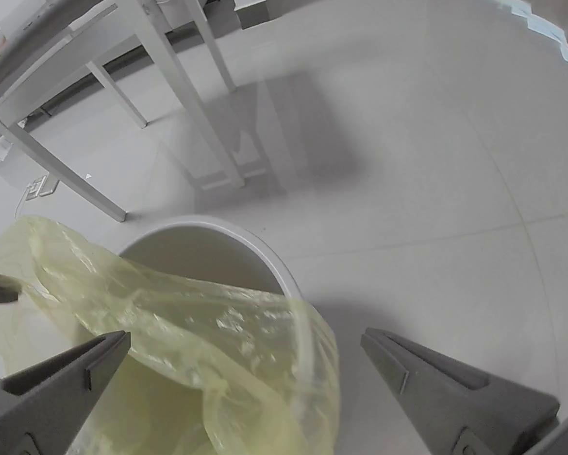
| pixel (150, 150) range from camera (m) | 0.66 |
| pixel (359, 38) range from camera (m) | 0.69 |
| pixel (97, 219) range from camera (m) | 0.59 |
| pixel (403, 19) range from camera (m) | 0.71 |
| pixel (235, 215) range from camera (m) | 0.50 |
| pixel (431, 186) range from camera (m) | 0.44 |
